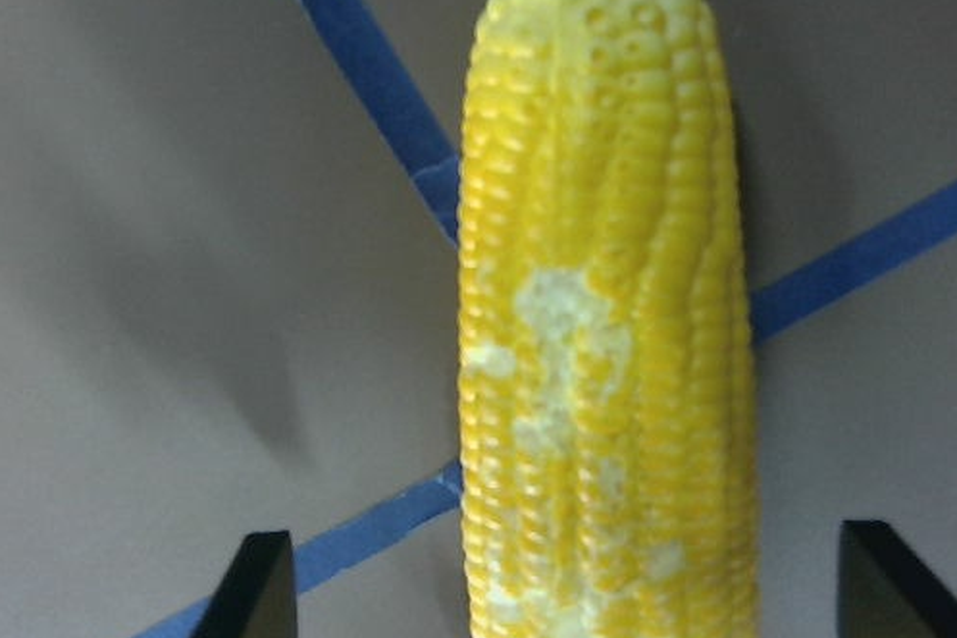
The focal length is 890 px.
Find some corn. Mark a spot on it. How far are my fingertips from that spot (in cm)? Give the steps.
Where the fingertips would meet: pixel (559, 545), depth ≈ 16.0 cm
Corn: pixel (607, 394), depth ≈ 13.4 cm
Forward = object depth − fingertip depth = 13.4 − 16.0 = -2.6 cm
Right of the fingertips ≈ 0.5 cm
Down from the fingertips ≈ -3.2 cm
Total distance = √(forward² + right² + down²) = √((-2.6)² + 0.5² + (-3.2)²) = 4.2 cm
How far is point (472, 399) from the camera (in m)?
0.145
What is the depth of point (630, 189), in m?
0.130
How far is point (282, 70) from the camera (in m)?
0.164
